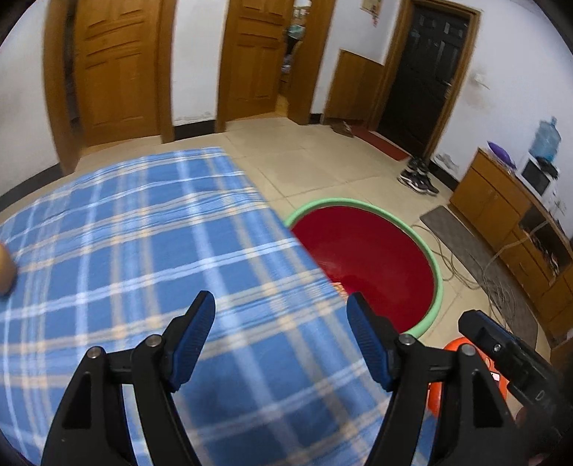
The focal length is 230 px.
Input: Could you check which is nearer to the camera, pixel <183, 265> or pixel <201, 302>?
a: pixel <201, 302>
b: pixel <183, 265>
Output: a
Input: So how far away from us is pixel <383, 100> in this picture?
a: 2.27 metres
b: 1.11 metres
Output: a
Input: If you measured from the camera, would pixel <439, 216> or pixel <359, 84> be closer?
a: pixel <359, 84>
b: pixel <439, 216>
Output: b
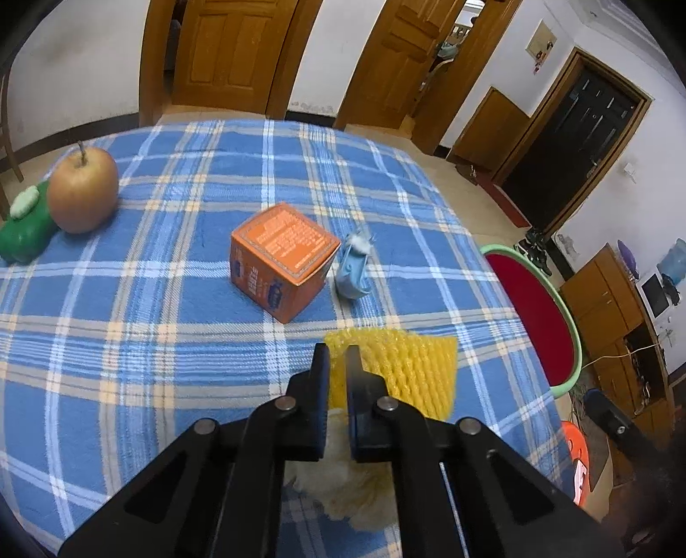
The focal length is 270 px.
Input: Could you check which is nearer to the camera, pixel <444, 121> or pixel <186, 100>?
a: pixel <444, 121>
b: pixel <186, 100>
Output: b
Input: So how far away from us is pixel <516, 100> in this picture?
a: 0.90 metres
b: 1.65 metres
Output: b
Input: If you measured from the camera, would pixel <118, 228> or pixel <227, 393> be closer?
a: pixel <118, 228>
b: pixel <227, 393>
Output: b
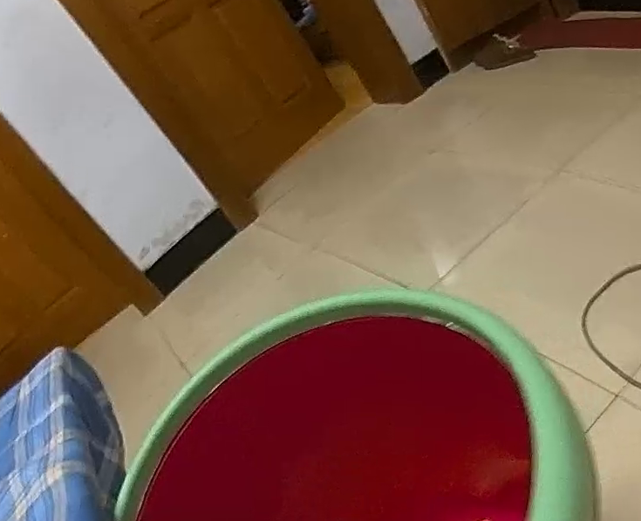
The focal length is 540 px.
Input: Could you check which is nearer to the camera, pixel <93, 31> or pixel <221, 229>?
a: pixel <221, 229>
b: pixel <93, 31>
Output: b
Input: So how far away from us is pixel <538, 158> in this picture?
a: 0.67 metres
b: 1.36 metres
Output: b
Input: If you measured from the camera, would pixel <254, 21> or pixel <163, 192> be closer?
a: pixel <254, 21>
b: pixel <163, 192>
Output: b
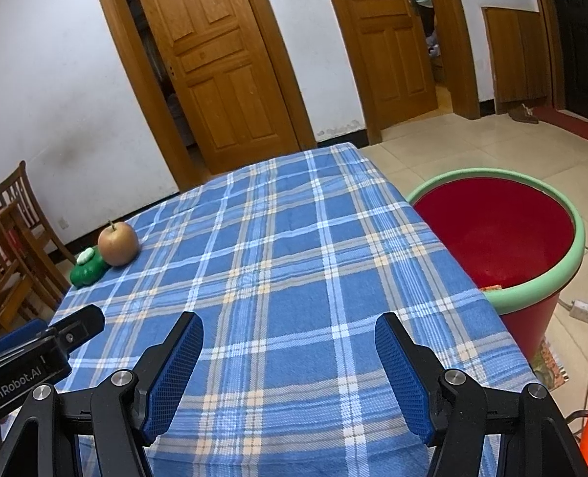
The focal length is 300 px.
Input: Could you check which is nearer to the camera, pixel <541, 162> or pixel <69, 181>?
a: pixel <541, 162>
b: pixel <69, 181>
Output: a
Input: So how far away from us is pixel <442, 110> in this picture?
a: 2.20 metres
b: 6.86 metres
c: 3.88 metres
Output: a
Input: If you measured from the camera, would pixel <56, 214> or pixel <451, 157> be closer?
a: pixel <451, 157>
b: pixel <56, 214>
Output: a
